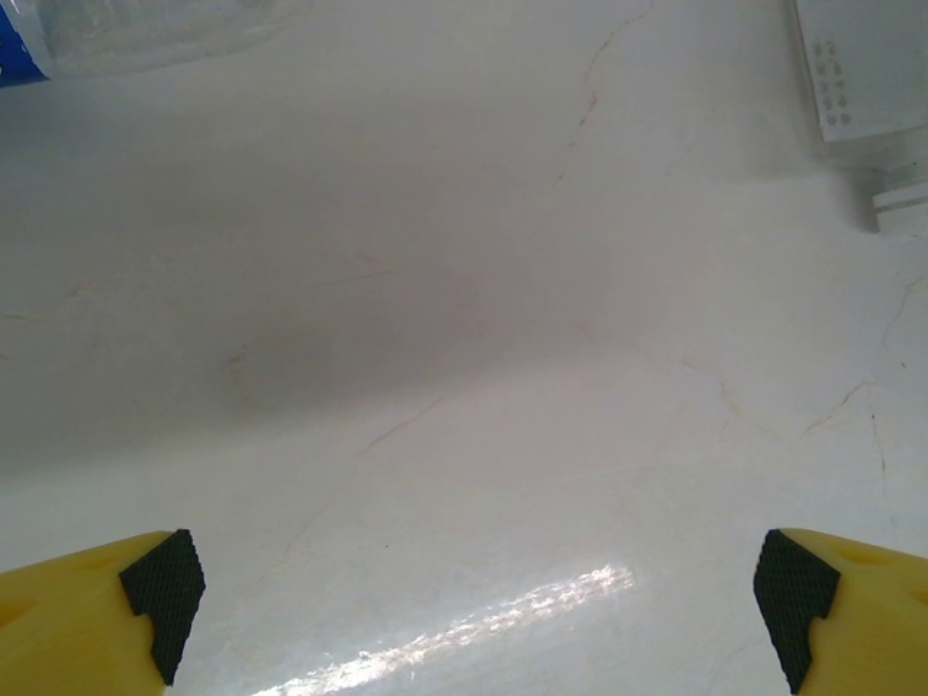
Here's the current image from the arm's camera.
If the blue-labelled bottle at <131, 29> were pushed sideways toward the image's nearest edge, would it go left or right?
Answer: left
If depth is the z coordinate along the optical axis, pointing away from the lens, is the depth of the blue-labelled bottle at <131, 29> higher than that of the white-labelled bottle at <870, 87>?
Answer: no
Someone faces the lens and wants the blue-labelled bottle at <131, 29>. Starting from the white-labelled bottle at <870, 87>, which way should they reach, their left or right?
Answer: right
To open up the sideways distance to the white-labelled bottle at <870, 87>, should the arm shift left or right as seen by the wrist camera?
Answer: left
